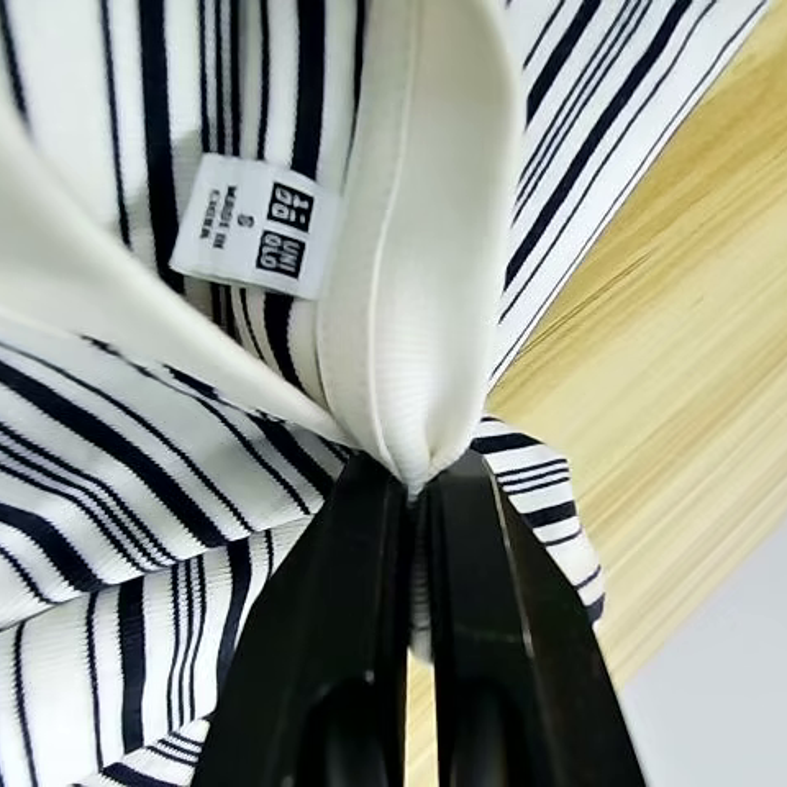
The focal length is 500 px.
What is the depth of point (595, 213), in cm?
12.5
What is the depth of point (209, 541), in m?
0.10
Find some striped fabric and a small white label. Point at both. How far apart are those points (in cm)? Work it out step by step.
Striped fabric: pixel (102, 512), depth ≈ 8.4 cm
Small white label: pixel (258, 220), depth ≈ 7.8 cm
Difference across the image ≈ 5.4 cm
Depth difference = 8.4 − 7.8 = 0.6 cm
Total distance = √(difference across the image² + depth difference²) = √(5.4² + 0.6²) = 5.4 cm
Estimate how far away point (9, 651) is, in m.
0.08
